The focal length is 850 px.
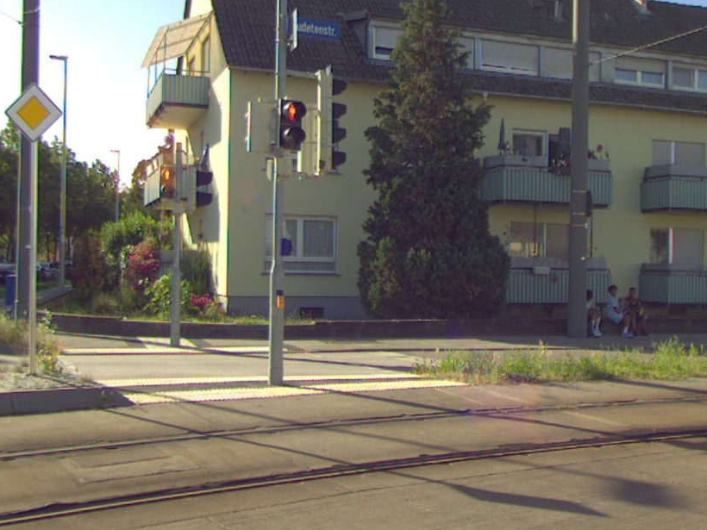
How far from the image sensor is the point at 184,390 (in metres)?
8.39

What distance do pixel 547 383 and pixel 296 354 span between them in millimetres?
4330

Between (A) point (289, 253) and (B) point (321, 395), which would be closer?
(B) point (321, 395)

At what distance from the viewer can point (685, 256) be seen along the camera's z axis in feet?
92.6

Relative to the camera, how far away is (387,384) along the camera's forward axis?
30.0 ft

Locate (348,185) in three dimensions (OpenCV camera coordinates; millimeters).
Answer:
(-133, -2163, 24012)

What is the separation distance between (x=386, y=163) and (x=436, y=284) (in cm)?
308

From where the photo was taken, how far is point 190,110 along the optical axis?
27.6 metres

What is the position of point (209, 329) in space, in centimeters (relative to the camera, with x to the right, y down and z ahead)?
(-287, 124, 1698)

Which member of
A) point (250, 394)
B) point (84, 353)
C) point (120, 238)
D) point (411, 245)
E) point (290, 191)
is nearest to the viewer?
point (250, 394)

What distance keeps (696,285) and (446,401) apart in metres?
20.7

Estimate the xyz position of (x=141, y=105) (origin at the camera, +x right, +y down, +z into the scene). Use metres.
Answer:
(-7.26, -5.25, 28.96)

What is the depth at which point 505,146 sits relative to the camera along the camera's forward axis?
79.4ft

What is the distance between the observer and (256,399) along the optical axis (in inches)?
322

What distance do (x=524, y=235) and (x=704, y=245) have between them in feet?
22.2

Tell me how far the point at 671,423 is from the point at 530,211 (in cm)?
1886

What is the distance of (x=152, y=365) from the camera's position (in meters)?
10.8

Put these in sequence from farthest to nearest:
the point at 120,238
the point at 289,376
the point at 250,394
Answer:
the point at 120,238 > the point at 289,376 > the point at 250,394

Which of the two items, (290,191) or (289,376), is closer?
(289,376)

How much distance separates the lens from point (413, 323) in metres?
18.3

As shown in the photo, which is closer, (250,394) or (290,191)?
(250,394)

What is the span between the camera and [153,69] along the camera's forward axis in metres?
25.4

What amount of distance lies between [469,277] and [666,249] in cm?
1142
